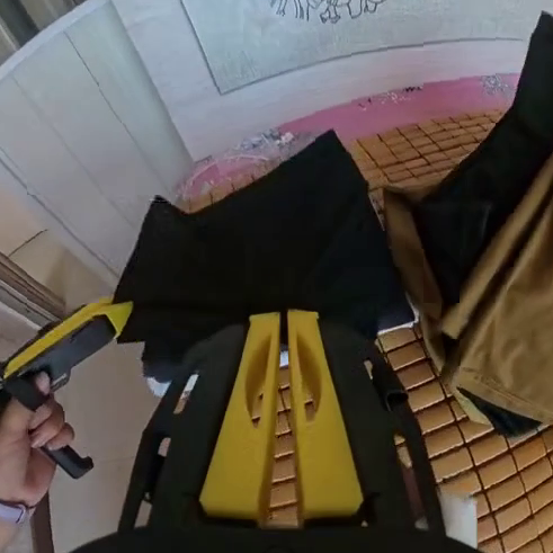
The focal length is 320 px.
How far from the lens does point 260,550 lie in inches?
1.60

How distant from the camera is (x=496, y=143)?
228mm

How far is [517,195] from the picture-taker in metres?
0.205

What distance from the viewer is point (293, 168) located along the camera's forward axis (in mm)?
407

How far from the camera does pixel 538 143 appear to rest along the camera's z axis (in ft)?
0.658

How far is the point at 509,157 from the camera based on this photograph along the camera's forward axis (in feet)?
0.711

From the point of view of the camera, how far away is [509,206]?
206 mm

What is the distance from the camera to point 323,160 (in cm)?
37.9

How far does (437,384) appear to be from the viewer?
277mm
